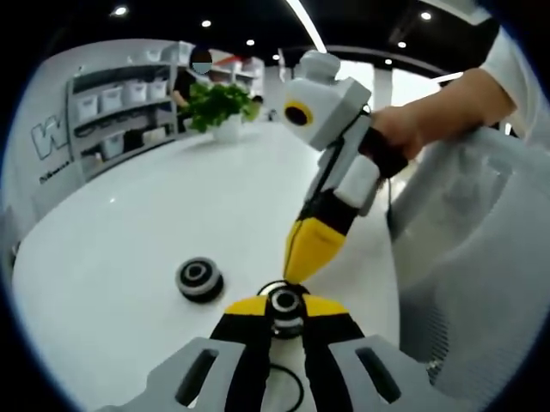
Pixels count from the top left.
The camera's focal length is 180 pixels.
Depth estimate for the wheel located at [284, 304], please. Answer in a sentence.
The range from the camera to the wheel located at [284, 304] is 0.118 m.
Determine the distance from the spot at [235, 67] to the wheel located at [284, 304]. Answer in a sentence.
The spot at [235, 67] and the wheel located at [284, 304] are 3.906 m apart.
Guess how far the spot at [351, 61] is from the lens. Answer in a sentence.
The camera's distance to the spot at [351, 61] comes out to 3.524 m.
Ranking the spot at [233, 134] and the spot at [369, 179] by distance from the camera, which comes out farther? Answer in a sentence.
Of the spot at [233, 134] and the spot at [369, 179], the camera is farther from the spot at [233, 134].
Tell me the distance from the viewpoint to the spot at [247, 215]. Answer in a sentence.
The spot at [247, 215] lies at roughly 0.254 m from the camera.
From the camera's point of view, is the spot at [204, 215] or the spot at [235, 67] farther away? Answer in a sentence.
Of the pair the spot at [235, 67] and the spot at [204, 215], the one farther out is the spot at [235, 67].
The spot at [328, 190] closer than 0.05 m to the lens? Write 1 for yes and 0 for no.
0
